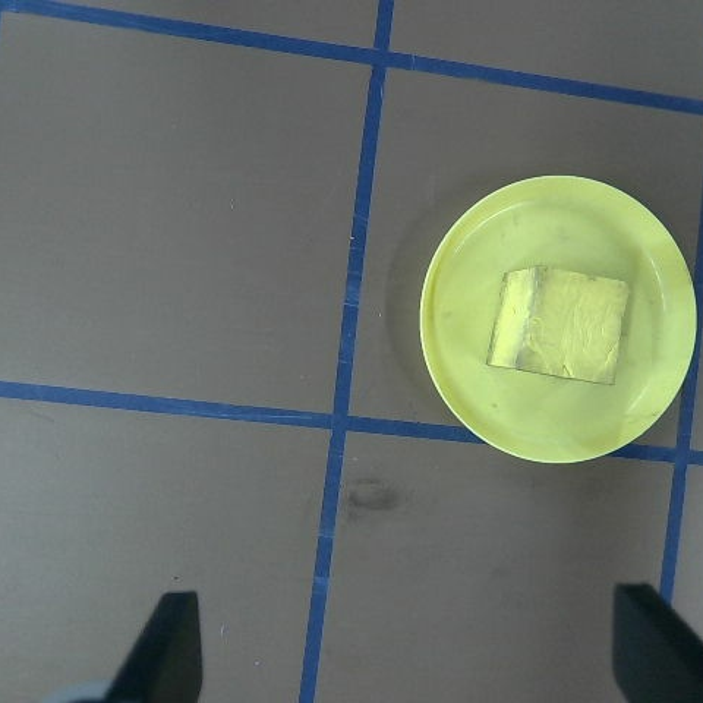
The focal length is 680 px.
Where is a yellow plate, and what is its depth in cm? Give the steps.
Location: (570, 223)
Opposite edges: (558, 176), (558, 462)
Size in the image = 462 - 176 = 286 px
Real size ≈ 18.4 cm
Depth = focal length × real size / size in the image = 680 × 18.4 / 286 = 43.7 cm
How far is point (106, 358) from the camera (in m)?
0.424
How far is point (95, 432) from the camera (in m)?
0.424
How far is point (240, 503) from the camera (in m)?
0.434
